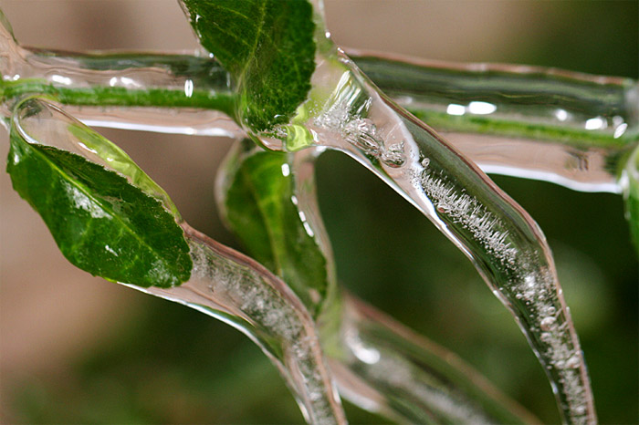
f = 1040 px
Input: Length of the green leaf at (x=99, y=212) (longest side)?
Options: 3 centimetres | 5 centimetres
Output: 3 centimetres
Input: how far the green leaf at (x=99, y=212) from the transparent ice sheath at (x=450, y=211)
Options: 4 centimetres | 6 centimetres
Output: 4 centimetres
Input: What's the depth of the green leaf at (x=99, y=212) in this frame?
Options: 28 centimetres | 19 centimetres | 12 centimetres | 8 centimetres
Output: 12 centimetres
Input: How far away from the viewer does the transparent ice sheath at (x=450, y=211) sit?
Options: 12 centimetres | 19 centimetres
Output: 12 centimetres
